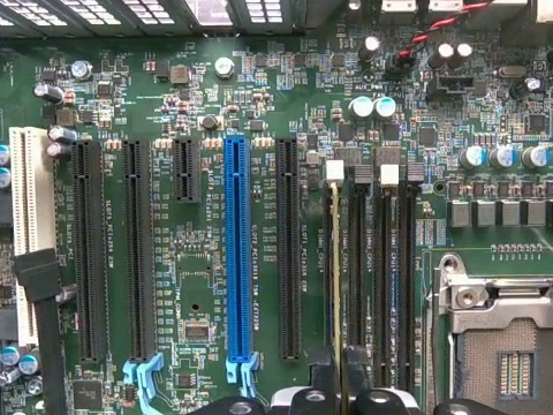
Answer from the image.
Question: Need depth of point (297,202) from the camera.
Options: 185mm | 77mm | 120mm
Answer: 185mm

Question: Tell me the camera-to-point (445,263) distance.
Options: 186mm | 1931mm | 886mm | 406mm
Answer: 186mm

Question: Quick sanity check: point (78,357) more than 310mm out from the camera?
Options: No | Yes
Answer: No

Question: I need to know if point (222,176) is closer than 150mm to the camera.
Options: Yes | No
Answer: No

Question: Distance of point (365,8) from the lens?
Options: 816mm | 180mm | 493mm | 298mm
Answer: 180mm

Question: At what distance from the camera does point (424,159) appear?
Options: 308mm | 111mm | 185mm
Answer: 185mm

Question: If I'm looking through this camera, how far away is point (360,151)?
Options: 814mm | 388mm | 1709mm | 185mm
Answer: 185mm

